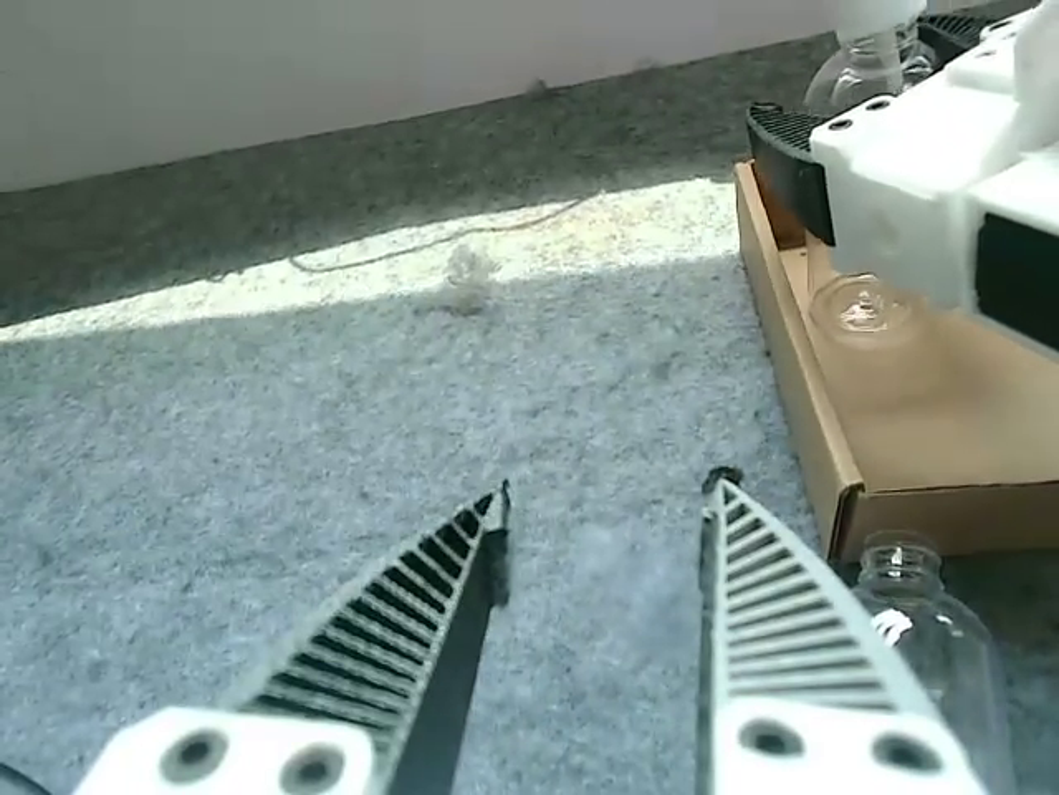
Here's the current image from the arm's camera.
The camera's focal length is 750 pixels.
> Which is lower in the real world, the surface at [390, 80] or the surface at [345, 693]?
the surface at [390, 80]
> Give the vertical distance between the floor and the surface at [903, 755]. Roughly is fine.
129 mm
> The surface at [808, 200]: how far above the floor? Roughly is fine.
84 mm
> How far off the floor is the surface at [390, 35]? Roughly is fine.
45 mm
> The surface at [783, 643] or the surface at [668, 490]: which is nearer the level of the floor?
the surface at [668, 490]
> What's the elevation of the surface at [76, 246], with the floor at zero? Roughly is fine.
0 mm
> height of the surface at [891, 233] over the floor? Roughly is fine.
91 mm
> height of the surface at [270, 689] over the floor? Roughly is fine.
135 mm
